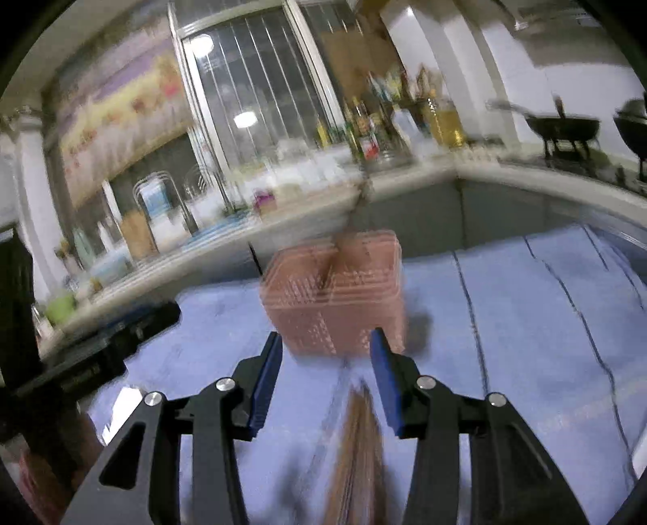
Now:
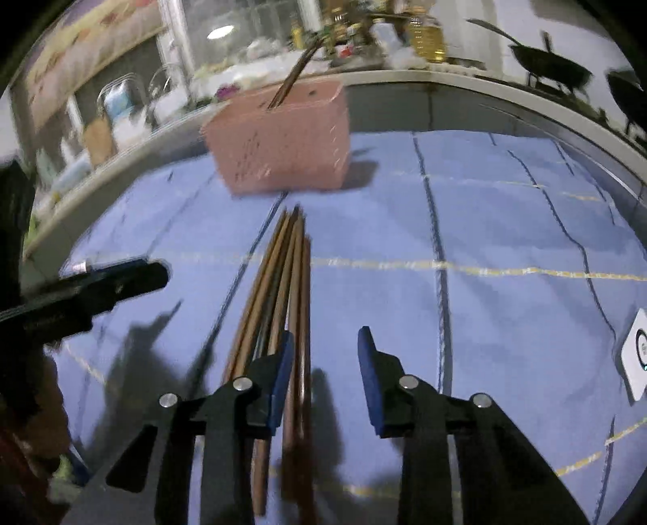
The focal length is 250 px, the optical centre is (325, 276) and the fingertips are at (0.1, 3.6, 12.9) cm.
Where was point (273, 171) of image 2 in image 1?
[332, 330]
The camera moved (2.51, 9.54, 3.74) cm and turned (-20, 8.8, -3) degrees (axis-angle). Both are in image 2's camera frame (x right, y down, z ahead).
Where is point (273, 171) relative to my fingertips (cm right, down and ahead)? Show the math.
Match in image 1: (332, 330)
Lens distortion: too large to triangulate
Estimated depth ~ 25.9 cm
Right of the camera ~ -5.9 cm
Down from the camera ~ -11.9 cm
From the fingertips = (right, down, depth) - fingertips = (-5.9, -11.9, 25.9) - (0.1, 3.6, 12.9) = (-6.0, -15.5, 13.0) cm
Would the fingertips close on that exact spot? no
